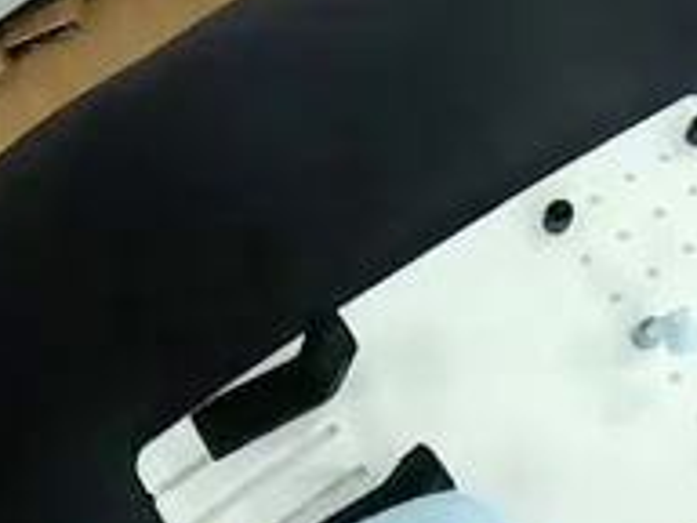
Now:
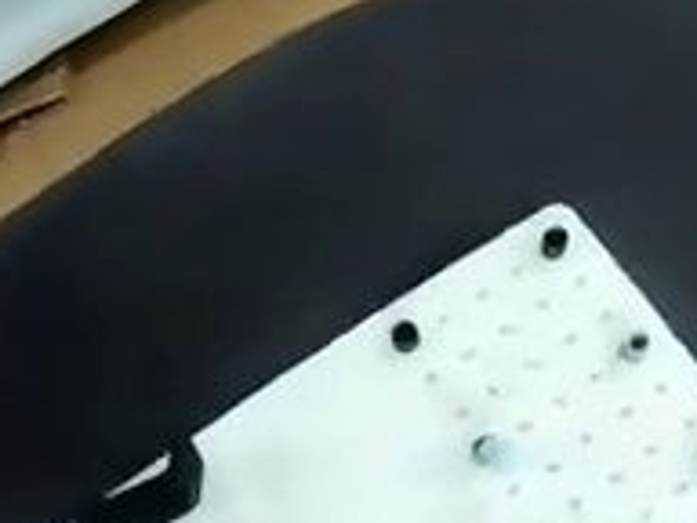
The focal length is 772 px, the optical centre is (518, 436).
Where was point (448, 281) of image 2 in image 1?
[595, 163]
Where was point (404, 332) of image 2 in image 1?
[558, 210]
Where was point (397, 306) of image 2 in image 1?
[544, 186]
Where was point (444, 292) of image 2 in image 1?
[592, 174]
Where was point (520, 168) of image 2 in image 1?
[647, 60]
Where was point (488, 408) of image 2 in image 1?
[644, 292]
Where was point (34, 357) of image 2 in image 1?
[124, 241]
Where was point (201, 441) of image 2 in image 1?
[347, 317]
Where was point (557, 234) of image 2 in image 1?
out of view
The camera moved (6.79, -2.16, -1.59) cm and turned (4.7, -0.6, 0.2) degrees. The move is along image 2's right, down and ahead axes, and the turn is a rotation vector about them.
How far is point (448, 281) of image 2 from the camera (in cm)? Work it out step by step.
Same point in image 1: (595, 163)
Lens distortion: too large to triangulate
Depth by eye ≈ 34.1 cm
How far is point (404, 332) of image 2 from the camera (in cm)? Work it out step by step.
Same point in image 1: (558, 210)
Lens distortion: too large to triangulate
Depth by eye ≈ 32.3 cm
